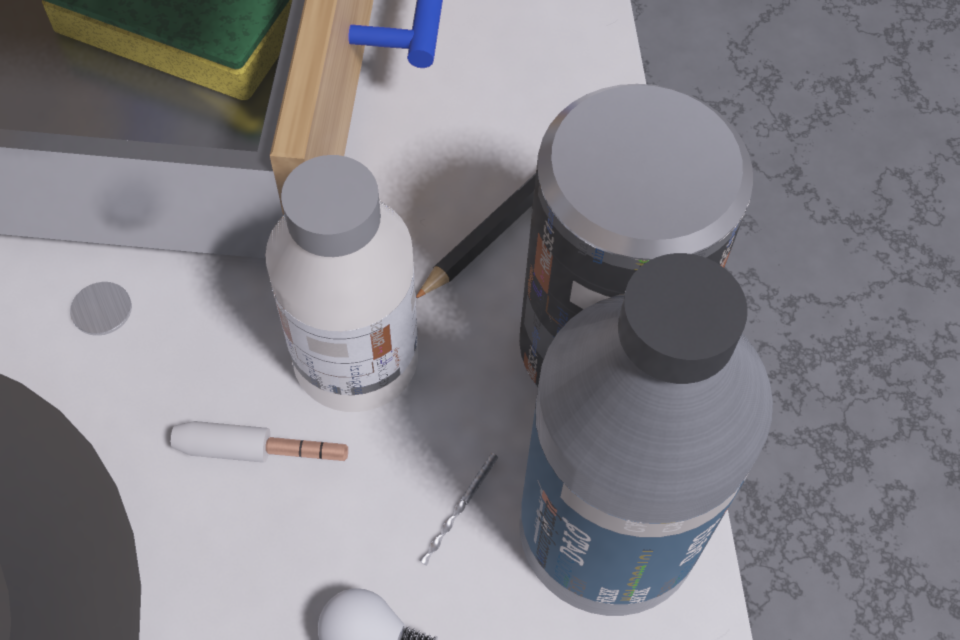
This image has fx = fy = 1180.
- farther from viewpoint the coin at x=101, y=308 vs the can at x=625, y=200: the coin
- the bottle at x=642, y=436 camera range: 30.4 cm
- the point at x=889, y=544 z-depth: 112.6 cm
